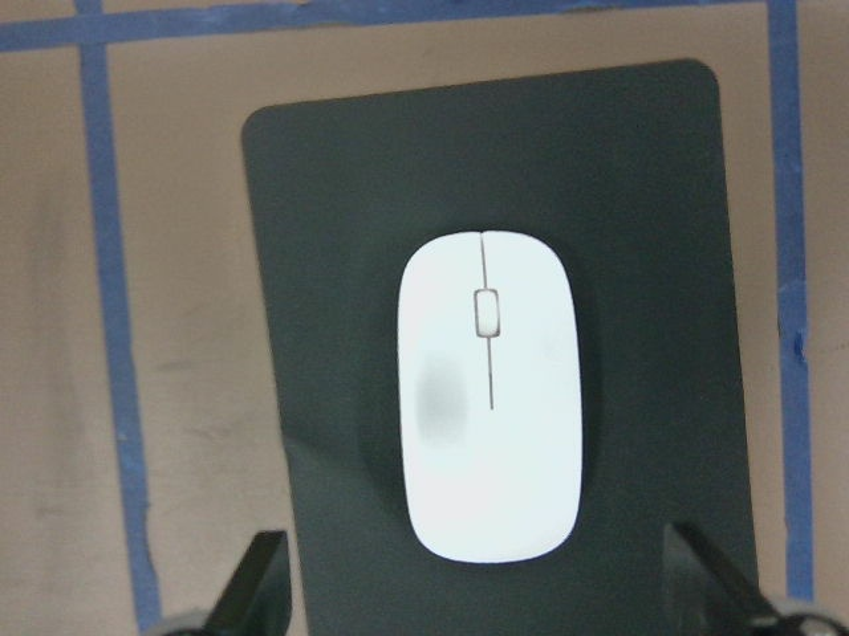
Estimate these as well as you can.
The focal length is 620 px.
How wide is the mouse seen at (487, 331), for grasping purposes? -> Approx. 2.3in.
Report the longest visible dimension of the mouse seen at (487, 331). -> Approx. 4.3in.
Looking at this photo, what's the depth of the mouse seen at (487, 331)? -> Approx. 7.7in.
